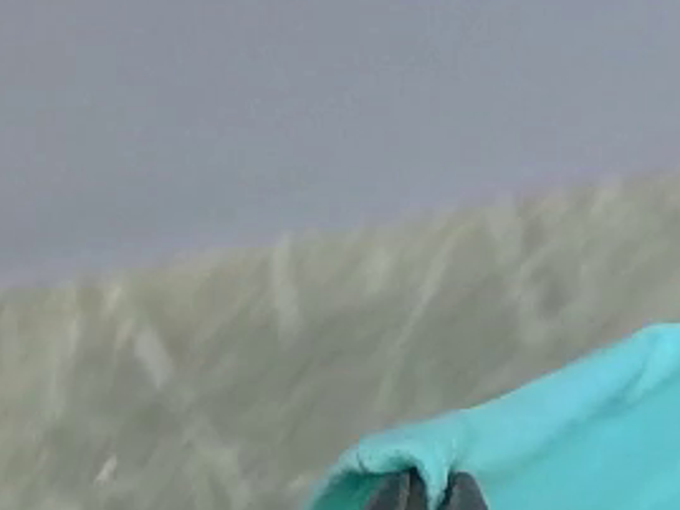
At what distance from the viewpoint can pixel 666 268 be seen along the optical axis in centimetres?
63.5

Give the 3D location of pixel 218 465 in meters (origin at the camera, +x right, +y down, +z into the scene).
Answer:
(-0.054, 0.096, 0.453)

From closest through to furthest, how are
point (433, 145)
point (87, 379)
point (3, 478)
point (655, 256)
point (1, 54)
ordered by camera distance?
point (1, 54)
point (3, 478)
point (87, 379)
point (433, 145)
point (655, 256)

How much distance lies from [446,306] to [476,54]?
5.90 inches

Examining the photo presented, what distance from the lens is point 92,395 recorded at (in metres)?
0.450

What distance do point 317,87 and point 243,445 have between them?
16.5cm

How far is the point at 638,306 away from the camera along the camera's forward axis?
23.84 inches

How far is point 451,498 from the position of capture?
0.125 meters

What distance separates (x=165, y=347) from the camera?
47.5cm

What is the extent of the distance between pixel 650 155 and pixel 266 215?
0.286 meters

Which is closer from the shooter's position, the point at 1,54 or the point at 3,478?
the point at 1,54

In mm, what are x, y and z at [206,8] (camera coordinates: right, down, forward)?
(-45, -85, 366)

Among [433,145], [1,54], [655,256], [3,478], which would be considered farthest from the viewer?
[655,256]

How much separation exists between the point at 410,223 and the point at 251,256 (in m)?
0.101

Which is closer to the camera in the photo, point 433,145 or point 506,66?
point 506,66

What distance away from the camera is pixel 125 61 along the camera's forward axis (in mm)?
373

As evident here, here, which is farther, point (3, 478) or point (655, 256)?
point (655, 256)

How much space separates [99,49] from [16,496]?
0.183 metres

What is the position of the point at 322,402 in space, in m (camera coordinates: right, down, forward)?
(-0.008, 0.073, 0.488)

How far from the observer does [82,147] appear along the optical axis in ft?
1.331

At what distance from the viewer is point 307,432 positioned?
18.77 inches

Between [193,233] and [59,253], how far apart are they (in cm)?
6.2

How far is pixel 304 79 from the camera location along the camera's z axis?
1.390 feet
